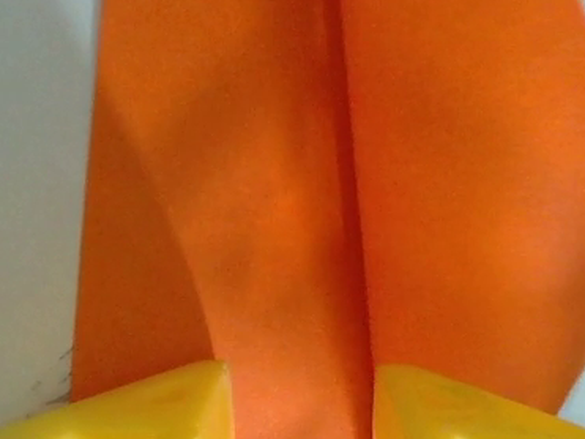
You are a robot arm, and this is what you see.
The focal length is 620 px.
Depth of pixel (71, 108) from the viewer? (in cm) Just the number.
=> 6.8
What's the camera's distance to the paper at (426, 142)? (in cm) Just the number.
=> 9.5
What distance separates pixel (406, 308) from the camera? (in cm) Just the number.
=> 10.8
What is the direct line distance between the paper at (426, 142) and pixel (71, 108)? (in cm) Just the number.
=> 5.3
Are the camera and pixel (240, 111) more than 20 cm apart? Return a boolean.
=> False
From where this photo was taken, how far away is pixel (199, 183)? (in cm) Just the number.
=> 8.2
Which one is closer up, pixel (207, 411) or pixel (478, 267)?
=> pixel (207, 411)
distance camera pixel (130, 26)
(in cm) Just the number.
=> 7.0
